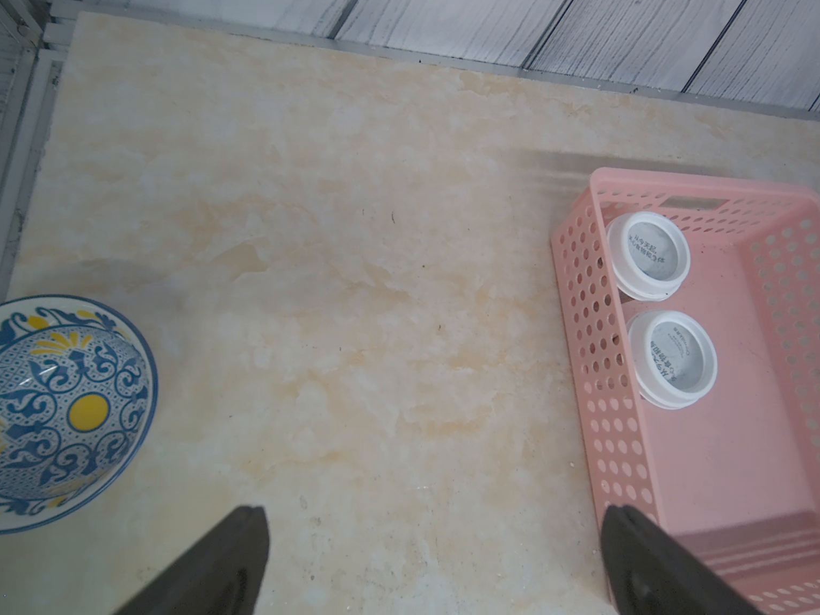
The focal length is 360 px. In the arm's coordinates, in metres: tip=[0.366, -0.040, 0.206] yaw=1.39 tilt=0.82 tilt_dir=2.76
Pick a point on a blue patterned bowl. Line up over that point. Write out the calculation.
Blue patterned bowl: pixel (26, 403)
Spot straight below the gripper: (369, 466)
Offset right in the image: about -0.221 m
Offset up in the image: about 0.039 m
Image right, in the arm's axes = (cos(yaw), sin(yaw)) = (cos(1.39), sin(1.39)) = (0.180, 0.984)
Image up, in the arm's axes = (-sin(yaw), cos(yaw)) = (-0.984, 0.180)
Move = offset right * image right + offset up * image up = -0.221 * (0.180, 0.984) + 0.039 * (-0.984, 0.180) = (-0.078, -0.210) m
New position = tip + move = (0.366, -0.040) + (-0.078, -0.210) = (0.288, -0.250) m
Distance to move = sqrt((-0.078)^2 + (-0.210)^2) = 0.224 m
Lined up already (within 0.02 m)? 0.224 >= 0.02, so no
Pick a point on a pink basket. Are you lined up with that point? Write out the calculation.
Pink basket: pixel (778, 474)
Spot straight below the gripper: (369, 466)
Offset right in the image: about 0.382 m
Offset up in the image: about -0.011 m
Image right, in the arm's axes = (cos(yaw), sin(yaw)) = (cos(1.39), sin(1.39)) = (0.180, 0.984)
Image up, in the arm's axes = (-sin(yaw), cos(yaw)) = (-0.984, 0.180)
Move = offset right * image right + offset up * image up = 0.382 * (0.180, 0.984) + (-0.011) * (-0.984, 0.180) = (0.080, 0.374) m
New position = tip + move = (0.366, -0.040) + (0.080, 0.374) = (0.446, 0.334) m
Distance to move = sqrt(0.080^2 + 0.374^2) = 0.382 m
Lined up (within 0.02 m)? 0.382 >= 0.02, so no
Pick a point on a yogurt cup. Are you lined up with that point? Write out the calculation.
Yogurt cup: pixel (671, 344)
Spot straight below the gripper: (369, 466)
Offset right in the image: about 0.220 m
Offset up in the image: about 0.082 m
Image right, in the arm's axes = (cos(yaw), sin(yaw)) = (cos(1.39), sin(1.39)) = (0.180, 0.984)
Image up, in the arm's axes = (-sin(yaw), cos(yaw)) = (-0.984, 0.180)
Move = offset right * image right + offset up * image up = 0.220 * (0.180, 0.984) + 0.082 * (-0.984, 0.180) = (-0.041, 0.231) m
New position = tip + move = (0.366, -0.040) + (-0.041, 0.231) = (0.325, 0.191) m
Distance to move = sqrt((-0.041)^2 + 0.231^2) = 0.235 m
Lined up (within 0.02 m)? 0.235 >= 0.02, so no
